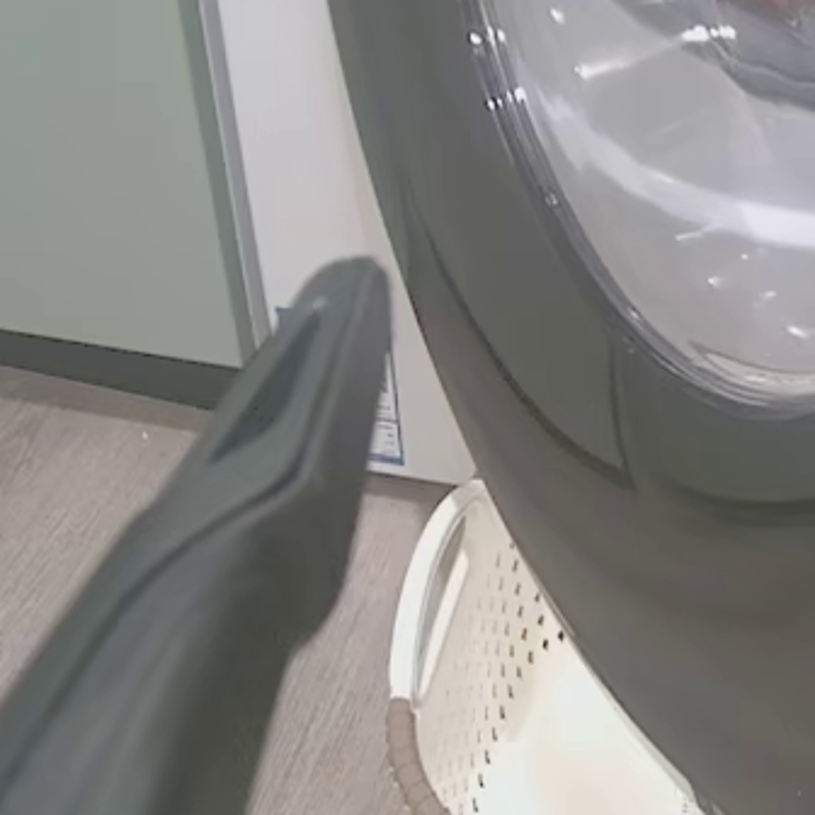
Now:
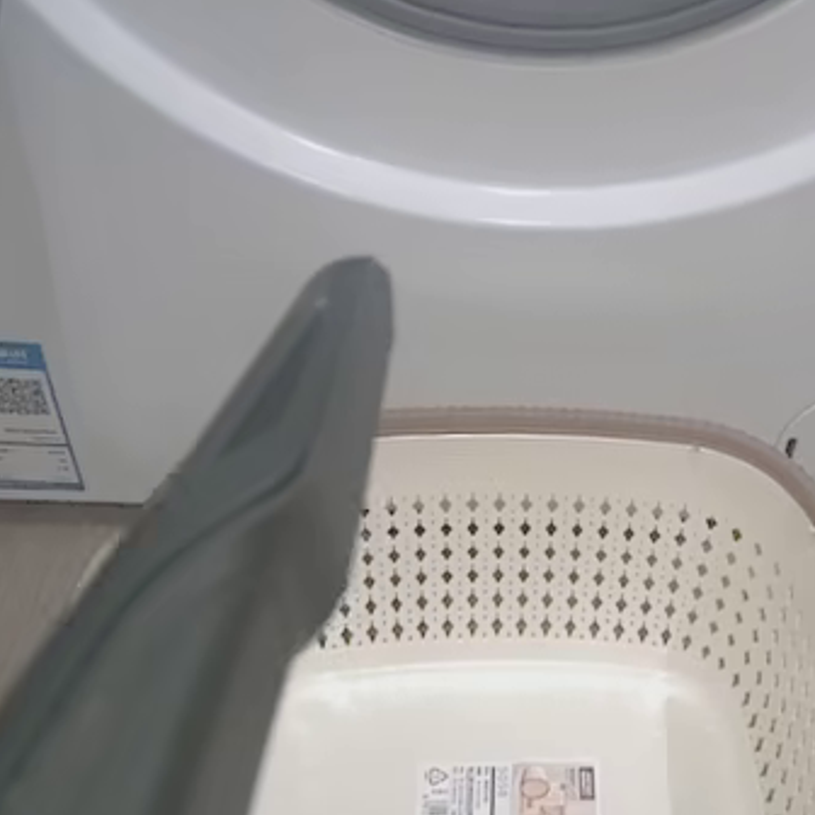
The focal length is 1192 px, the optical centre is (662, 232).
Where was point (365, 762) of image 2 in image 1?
[626, 763]
